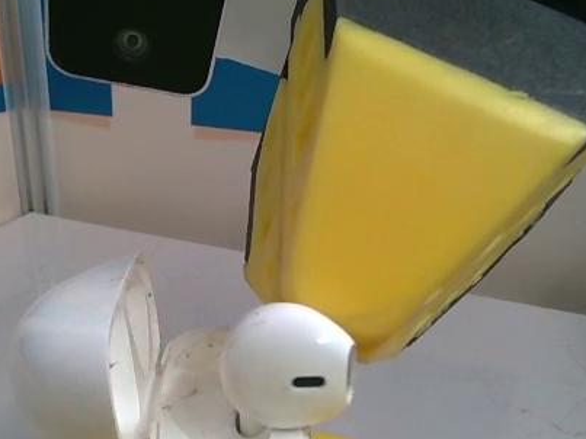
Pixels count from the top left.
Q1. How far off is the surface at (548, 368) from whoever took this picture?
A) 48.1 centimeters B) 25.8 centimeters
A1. A

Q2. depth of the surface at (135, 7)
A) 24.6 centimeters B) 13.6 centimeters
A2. B

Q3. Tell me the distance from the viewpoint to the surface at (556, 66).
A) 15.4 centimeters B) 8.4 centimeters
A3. B

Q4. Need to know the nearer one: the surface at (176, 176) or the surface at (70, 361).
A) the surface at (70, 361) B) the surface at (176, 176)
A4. A

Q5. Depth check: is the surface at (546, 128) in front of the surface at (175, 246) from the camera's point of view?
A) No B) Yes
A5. B

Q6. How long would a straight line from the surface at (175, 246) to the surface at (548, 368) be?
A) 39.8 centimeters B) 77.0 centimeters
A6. A

